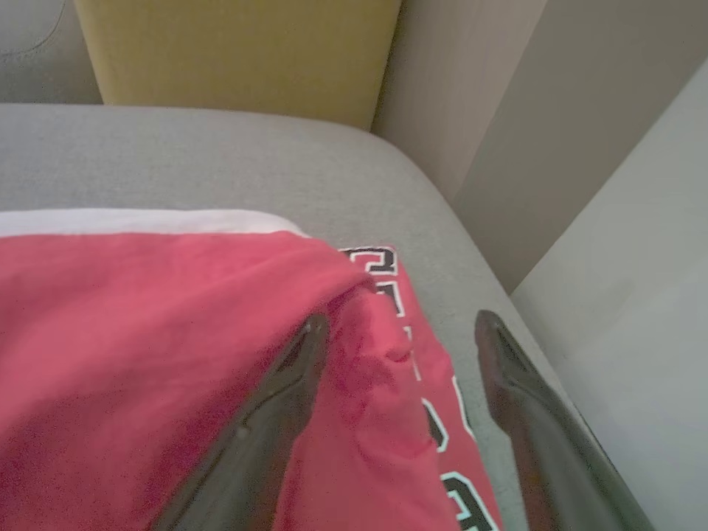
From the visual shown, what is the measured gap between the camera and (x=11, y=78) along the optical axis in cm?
39.1

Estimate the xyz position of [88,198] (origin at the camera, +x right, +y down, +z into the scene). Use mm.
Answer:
(-144, -36, 215)

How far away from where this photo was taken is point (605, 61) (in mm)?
283

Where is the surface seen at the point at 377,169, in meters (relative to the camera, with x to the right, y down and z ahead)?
(0.021, -0.082, 0.319)

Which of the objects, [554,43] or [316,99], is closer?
[554,43]

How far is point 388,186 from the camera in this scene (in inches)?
11.95

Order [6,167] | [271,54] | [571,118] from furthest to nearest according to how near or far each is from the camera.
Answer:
[271,54] → [571,118] → [6,167]

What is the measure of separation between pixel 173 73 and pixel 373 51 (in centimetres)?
20.2

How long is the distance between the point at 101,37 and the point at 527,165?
41.9 centimetres

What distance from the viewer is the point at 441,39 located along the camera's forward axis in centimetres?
37.9

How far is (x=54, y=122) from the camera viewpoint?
26.4cm

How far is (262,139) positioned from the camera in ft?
1.014

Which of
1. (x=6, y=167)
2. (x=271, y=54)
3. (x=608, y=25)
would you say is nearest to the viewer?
(x=6, y=167)

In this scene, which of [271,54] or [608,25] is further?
[271,54]

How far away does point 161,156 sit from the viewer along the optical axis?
0.846 ft

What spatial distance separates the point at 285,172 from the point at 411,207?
9.7 cm

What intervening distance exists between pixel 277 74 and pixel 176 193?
0.739ft

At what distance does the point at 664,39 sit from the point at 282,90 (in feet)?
1.162

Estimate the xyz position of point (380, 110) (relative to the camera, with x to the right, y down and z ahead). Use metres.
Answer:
(0.036, -0.204, 0.494)

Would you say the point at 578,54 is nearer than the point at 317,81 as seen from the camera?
Yes

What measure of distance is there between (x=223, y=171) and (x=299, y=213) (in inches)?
2.41

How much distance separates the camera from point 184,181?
0.243m

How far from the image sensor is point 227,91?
15.65 inches
